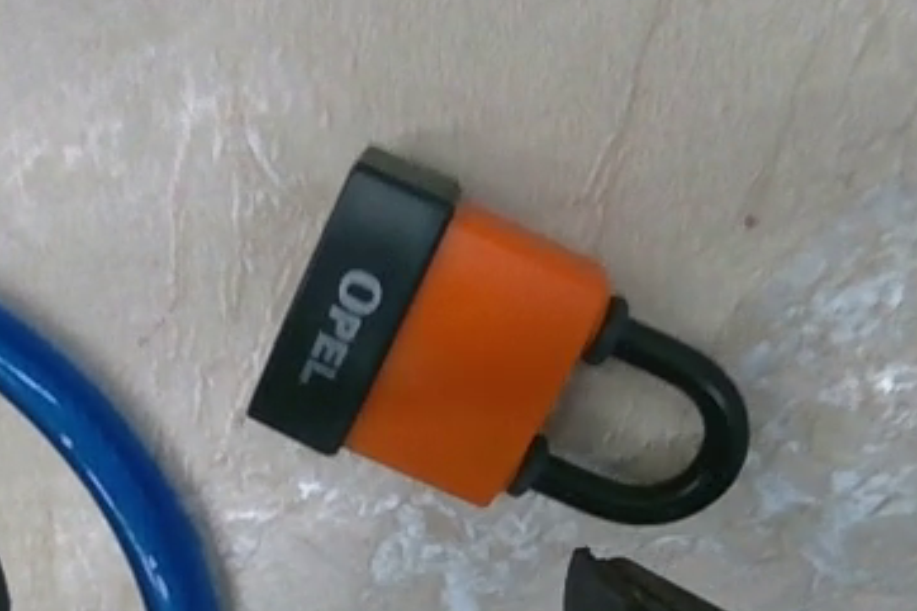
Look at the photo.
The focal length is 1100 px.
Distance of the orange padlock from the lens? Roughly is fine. 159 mm
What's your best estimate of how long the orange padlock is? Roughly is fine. 72 mm
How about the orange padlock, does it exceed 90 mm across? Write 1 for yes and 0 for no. 0
